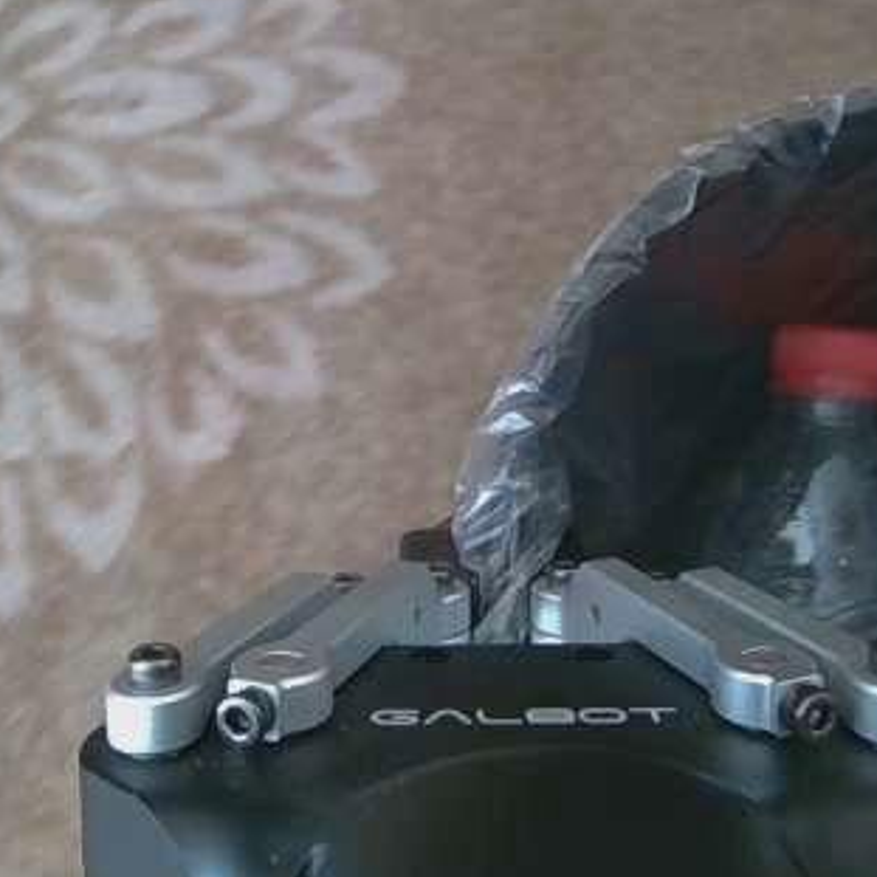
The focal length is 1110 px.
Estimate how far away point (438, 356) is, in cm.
46.6
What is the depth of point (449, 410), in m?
0.457
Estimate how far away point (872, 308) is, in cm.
24.9
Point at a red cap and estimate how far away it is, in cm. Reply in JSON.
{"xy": [816, 362], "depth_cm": 24.5}
